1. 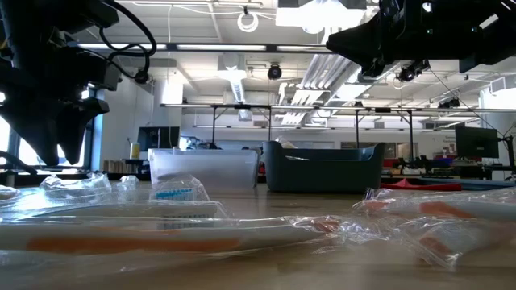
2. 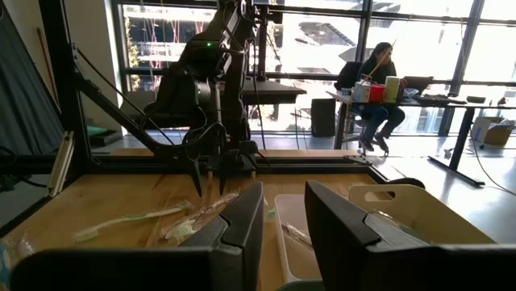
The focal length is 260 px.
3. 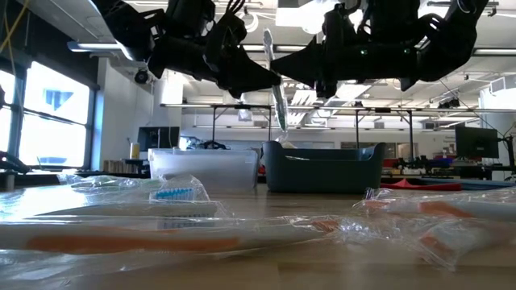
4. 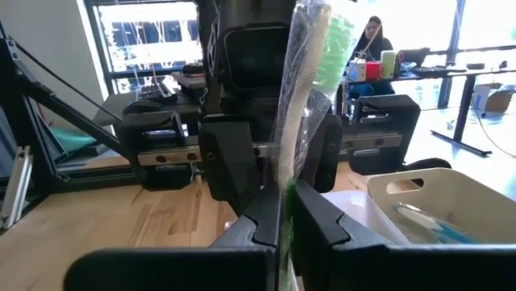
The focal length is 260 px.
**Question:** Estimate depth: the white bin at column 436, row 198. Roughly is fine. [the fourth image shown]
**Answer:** 38 cm

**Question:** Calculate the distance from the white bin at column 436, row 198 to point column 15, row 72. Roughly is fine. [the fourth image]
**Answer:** 71 cm

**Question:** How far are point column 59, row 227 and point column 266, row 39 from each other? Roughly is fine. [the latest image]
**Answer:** 48 cm

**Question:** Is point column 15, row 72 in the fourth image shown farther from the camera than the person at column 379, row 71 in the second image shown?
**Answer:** no

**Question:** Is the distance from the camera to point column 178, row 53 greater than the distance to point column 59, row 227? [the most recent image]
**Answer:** yes

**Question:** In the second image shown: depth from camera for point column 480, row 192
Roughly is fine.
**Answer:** 241 cm

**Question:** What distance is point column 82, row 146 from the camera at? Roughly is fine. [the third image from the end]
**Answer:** 60 cm

